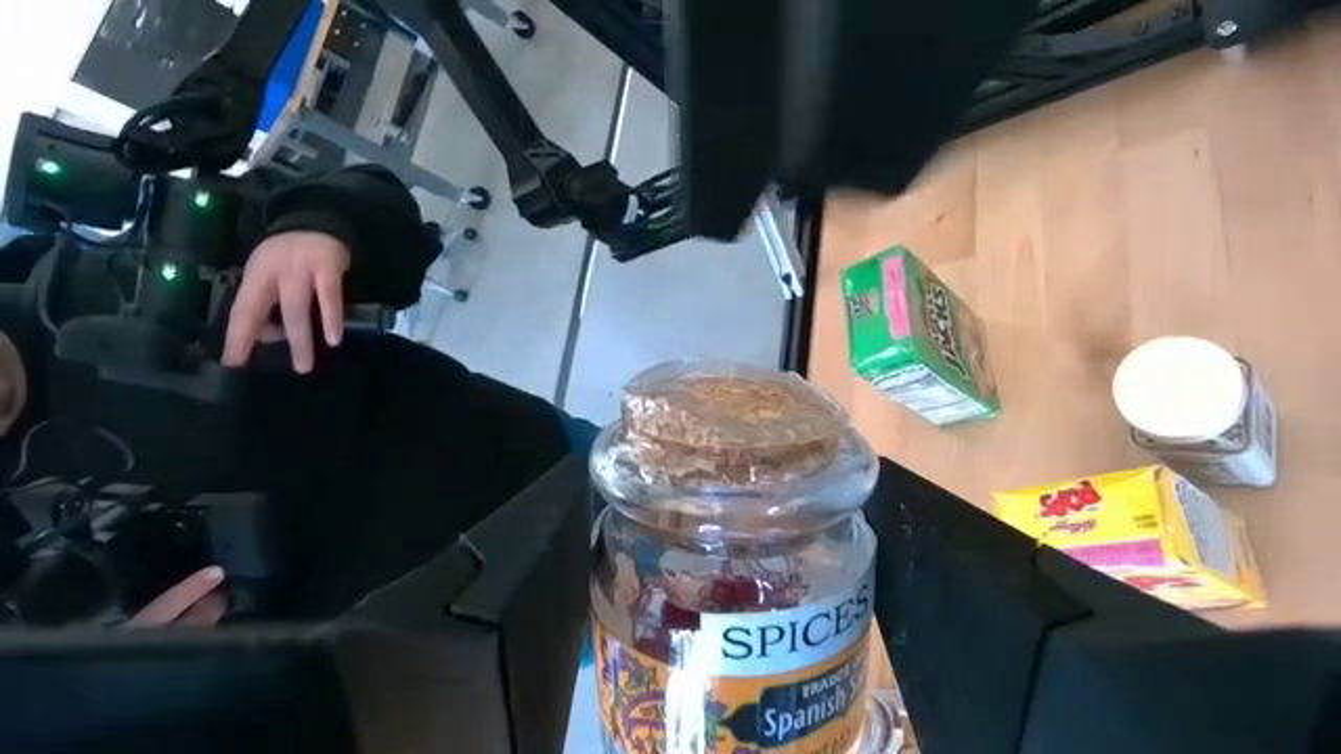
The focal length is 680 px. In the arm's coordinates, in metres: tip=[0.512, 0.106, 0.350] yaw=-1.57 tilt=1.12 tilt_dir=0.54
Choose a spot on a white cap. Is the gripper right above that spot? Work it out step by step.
White cap: pixel (1180, 386)
Where the gripper would land: (733, 488)
Gap right in the picture ≈ 0.036 m
Gap up in the picture ≈ 0.098 m
Picture right, in the arm's axes = (cos(yaw), sin(yaw)) = (cos(-1.57), sin(-1.57)) = (0.001, -1.000)
Picture up, in the arm's axes = (-sin(yaw), cos(yaw)) = (1.000, 0.001)
Move = gap right · picture right + gap up · picture up = 0.036 · (0.001, -1.000) + 0.098 · (1.000, 0.001) = (0.098, -0.036) m
Goal = tip + move = (0.512, 0.106) + (0.098, -0.036) = (0.610, 0.070) m
Distance to move = √(0.098² + (-0.036)²) = 0.104 m
Lined up (within 0.02 m)? 0.104 ≥ 0.02, so no
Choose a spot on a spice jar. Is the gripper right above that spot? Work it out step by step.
Spice jar: pixel (734, 461)
Where the gripper would land: (733, 488)
Gap right in the picture ≈ 0.020 m
Gap up in the picture ≈ -0.008 m (as if seen from straight overhead; perspective puts the point's pixel above the landing spot)
Picture right, in the arm's axes = (cos(yaw), sin(yaw)) = (cos(-1.57), sin(-1.57)) = (0.001, -1.000)
Picture up, in the arm's axes = (-sin(yaw), cos(yaw)) = (1.000, 0.001)
Move = gap right · picture right + gap up · picture up = 0.020 · (0.001, -1.000) + (-0.008) · (1.000, 0.001) = (-0.008, -0.020) m
Goal = tip + move = (0.512, 0.106) + (-0.008, -0.020) = (0.504, 0.086) m
Distance to move = √((-0.008)² + (-0.020)²) = 0.022 m
Lined up (within 0.02 m)? 0.022 ≥ 0.02, so no
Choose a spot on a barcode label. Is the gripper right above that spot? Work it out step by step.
Barcode label: pixel (1212, 537)
Where the gripper would land: (733, 488)
Gap right in the picture ≈ 0.024 m
Gap up in the picture ≈ 0.042 m (as if seen from straight overhead; perspective puts the point's pixel below the landing spot)
Picture right, in the arm's axes = (cos(yaw), sin(yaw)) = (cos(-1.57), sin(-1.57)) = (0.001, -1.000)
Picture up, in the arm's axes = (-sin(yaw), cos(yaw)) = (1.000, 0.001)
Move = gap right · picture right + gap up · picture up = 0.024 · (0.001, -1.000) + 0.042 · (1.000, 0.001) = (0.042, -0.024) m
Goal = tip + move = (0.512, 0.106) + (0.042, -0.024) = (0.554, 0.082) m
Distance to move = √(0.042² + (-0.024)²) = 0.048 m
Lined up (within 0.02 m)? 0.048 ≥ 0.02, so no
